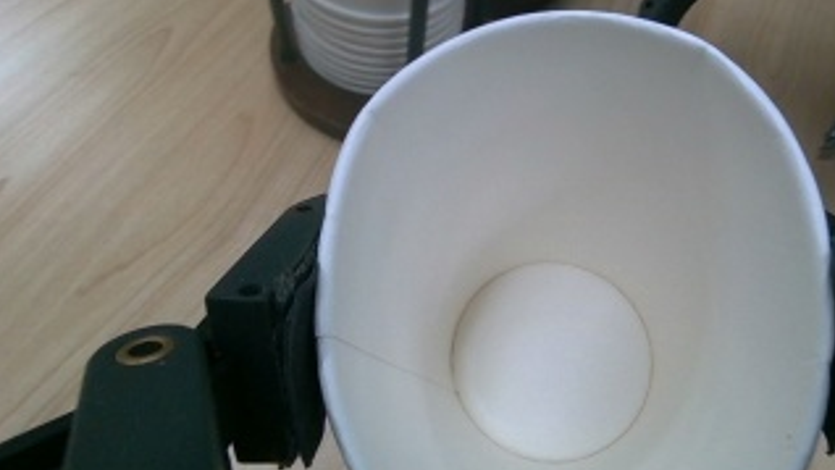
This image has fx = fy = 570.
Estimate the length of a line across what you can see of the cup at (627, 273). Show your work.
Real size ≈ 7.1 cm
Endpoints: (321, 273), (828, 273)
Apparent size = 828 - 321 = 507 px
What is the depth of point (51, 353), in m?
0.197
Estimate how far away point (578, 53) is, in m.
0.091
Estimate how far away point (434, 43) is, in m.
0.244
